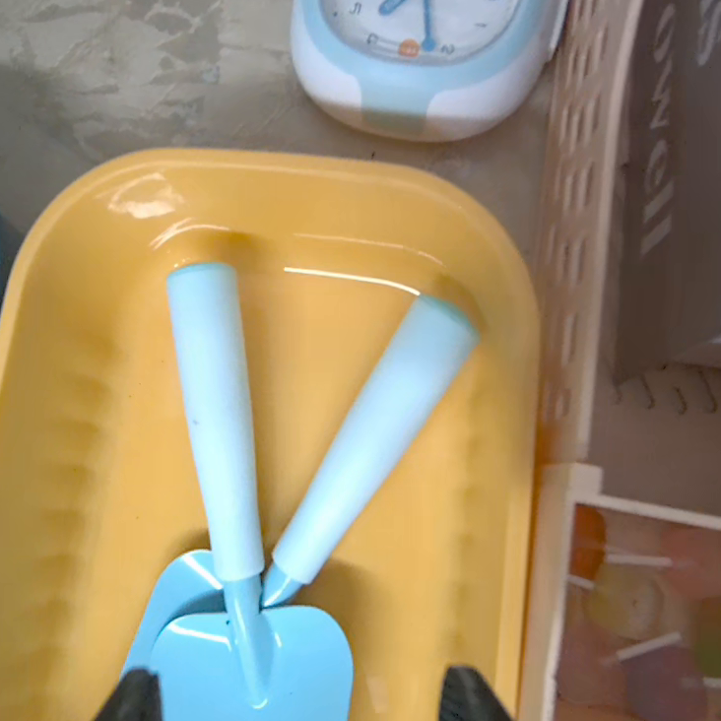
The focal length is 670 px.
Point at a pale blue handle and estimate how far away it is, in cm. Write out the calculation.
Position in the image: (436, 336)
Edge pixels: (278, 603), (454, 307)
Apparent span = √((454 - 278)² + (603 - 307)²) = 344 px
Real span ≈ 11.4 cm
Distance from the camera = focal length · real span / apparent span = 670 · 11.4 / 344 = 22.2 cm
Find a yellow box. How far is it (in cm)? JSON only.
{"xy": [82, 508], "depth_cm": 25.6}
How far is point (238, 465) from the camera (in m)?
0.233
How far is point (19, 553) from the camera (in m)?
0.224
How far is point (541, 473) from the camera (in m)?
0.178
